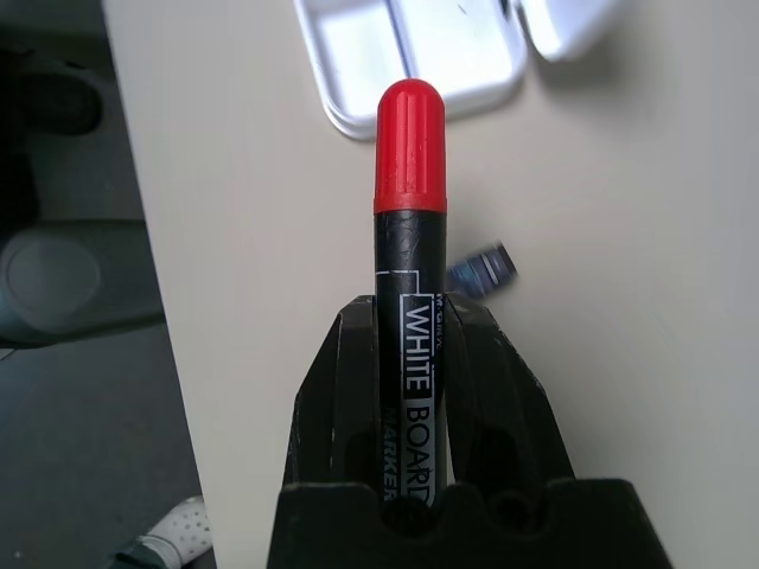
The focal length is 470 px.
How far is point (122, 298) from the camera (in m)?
0.355
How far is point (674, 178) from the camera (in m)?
0.195
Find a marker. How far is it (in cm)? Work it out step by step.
Location: (409, 190)
Opposite edges: (376, 292), (444, 292)
Size in pixels = 444 - 376 = 68 px
True size ≈ 1.6 cm
Distance = focal length × true size / size in pixels = 470 × 1.6 / 68 = 11.1 cm
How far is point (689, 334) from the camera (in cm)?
19.4
